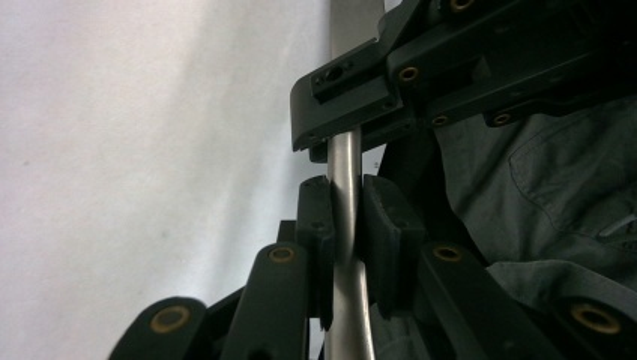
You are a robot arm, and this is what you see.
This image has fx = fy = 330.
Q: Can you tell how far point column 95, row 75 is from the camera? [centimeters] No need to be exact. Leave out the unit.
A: 13
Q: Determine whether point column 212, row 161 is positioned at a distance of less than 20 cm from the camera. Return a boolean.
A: true
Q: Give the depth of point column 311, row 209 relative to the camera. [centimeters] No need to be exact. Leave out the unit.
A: 8
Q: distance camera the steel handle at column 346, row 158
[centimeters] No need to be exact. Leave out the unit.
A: 9
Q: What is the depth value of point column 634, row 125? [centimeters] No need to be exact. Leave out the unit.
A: 25
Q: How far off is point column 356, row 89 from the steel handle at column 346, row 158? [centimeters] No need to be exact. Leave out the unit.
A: 2
